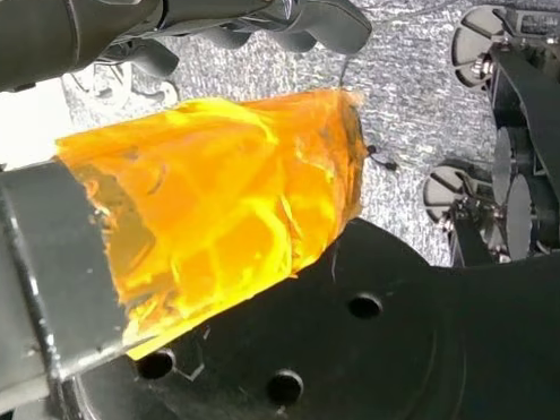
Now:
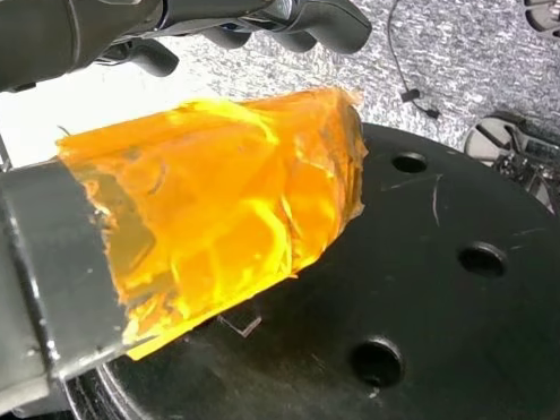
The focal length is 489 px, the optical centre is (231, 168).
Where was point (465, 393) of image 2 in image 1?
[345, 403]
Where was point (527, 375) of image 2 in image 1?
[390, 386]
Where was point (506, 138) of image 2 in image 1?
[458, 183]
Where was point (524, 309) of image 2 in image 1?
[391, 339]
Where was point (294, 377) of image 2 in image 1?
[226, 405]
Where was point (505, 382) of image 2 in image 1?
[373, 392]
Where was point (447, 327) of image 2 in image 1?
[334, 358]
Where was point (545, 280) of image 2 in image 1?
[409, 316]
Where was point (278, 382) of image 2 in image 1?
[215, 409]
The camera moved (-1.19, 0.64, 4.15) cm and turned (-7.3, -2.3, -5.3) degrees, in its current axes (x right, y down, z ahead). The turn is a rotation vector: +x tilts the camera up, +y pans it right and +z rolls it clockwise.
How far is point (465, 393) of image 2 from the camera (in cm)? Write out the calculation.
Match in image 1: (345, 403)
Lens distortion: small
With the camera's turn undone = (345, 403) rotated by (7.3, 2.3, 5.3) degrees = (341, 342)
Shift in x = 341 - 465 = -124 px
Pixels from centre = 341 - 231 = 110 px
Depth = (focal length × move right - pixels from centre × move ahead) / shift = (489 × (-1.19) - 110 × 4.15) / (-124) = (-581.91 - 456.5) / (-124) = -1038.41 / (-124) = 8.4 cm
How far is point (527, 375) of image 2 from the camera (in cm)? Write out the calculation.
Match in image 1: (390, 386)
Lens distortion: small
With the camera's turn undone = (390, 386) rotated by (7.3, 2.3, 5.3) degrees = (386, 331)
Shift in x = 386 - 527 = -141 px
Pixels from centre = 386 - 231 = 155 px
Depth = (focal length × move right - pixels from centre × move ahead) / shift = (489 × (-1.19) - 155 × 4.15) / (-141) = (-581.91 - 643.25) / (-141) = -1225.16 / (-141) = 8.7 cm
